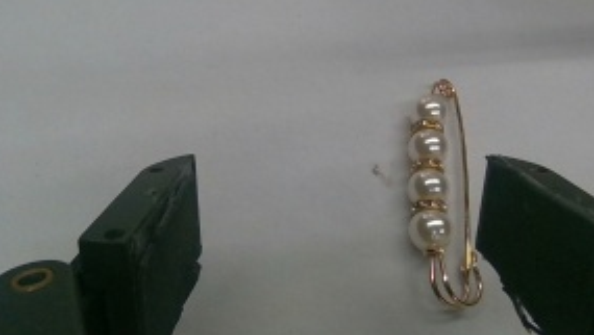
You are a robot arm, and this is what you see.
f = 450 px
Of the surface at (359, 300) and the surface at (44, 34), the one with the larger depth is the surface at (44, 34).
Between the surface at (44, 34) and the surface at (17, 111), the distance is 3.4cm.
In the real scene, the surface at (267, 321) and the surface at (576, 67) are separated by 15.3cm, point to point.
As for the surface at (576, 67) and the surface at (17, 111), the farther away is the surface at (576, 67).
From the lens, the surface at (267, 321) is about 12.0cm away.
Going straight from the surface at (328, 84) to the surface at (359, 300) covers 7.6cm.
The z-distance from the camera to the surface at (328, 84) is 16.2cm.
